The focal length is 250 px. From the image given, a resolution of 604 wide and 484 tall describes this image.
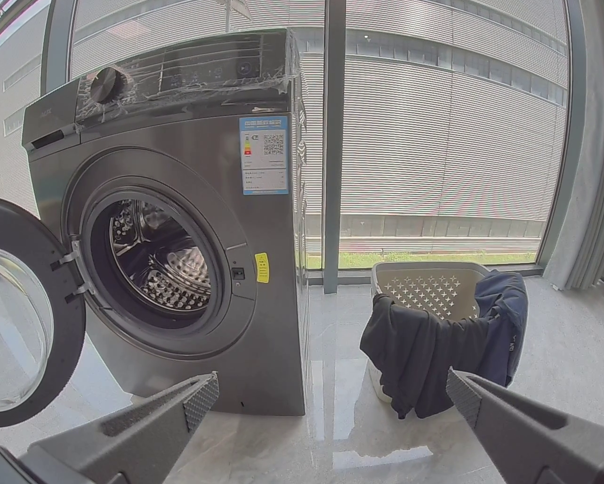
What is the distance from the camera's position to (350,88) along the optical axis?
0.964 m

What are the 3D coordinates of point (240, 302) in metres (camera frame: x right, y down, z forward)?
(-0.115, 0.111, 0.440)

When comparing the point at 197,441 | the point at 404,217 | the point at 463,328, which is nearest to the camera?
the point at 463,328

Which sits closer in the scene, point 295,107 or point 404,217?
point 295,107

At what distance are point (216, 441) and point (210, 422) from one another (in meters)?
0.065

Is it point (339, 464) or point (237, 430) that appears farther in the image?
point (237, 430)

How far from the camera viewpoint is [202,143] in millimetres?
334

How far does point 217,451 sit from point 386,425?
0.457 meters

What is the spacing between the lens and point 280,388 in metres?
0.526

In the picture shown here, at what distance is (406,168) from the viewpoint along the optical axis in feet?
3.573

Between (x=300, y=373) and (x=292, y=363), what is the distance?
0.136 ft

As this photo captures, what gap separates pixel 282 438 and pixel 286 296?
0.435m

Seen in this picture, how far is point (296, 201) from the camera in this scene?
377mm

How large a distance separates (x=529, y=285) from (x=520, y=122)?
0.959 meters

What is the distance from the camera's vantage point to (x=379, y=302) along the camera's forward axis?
517 millimetres

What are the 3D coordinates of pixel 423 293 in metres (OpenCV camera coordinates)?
(0.388, 0.166, 0.715)

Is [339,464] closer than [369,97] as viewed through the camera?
Yes

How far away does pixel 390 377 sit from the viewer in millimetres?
473

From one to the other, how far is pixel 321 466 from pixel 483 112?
155.9cm

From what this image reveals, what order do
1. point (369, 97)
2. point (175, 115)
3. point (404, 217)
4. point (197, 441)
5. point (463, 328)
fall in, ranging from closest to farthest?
point (175, 115)
point (463, 328)
point (197, 441)
point (369, 97)
point (404, 217)

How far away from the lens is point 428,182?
1.110 metres

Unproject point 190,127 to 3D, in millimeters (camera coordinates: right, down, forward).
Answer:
(-163, -165, 326)

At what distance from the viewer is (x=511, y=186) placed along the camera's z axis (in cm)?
108.4
